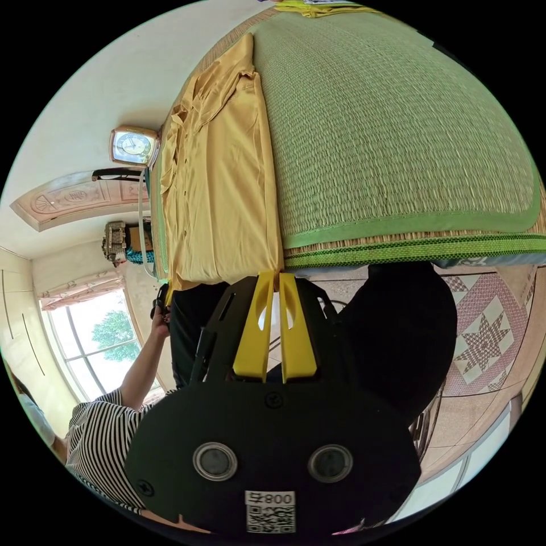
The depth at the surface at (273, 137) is 13.2 cm.
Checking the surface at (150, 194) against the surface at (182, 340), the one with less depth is the surface at (182, 340).
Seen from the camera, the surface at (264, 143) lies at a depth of 13.4 cm.
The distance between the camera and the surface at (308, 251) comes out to 13.5 cm.
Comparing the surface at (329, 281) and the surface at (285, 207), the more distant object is the surface at (329, 281).
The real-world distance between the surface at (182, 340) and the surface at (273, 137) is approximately 43.8 cm.
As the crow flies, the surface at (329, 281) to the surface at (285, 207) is 55.2 cm.
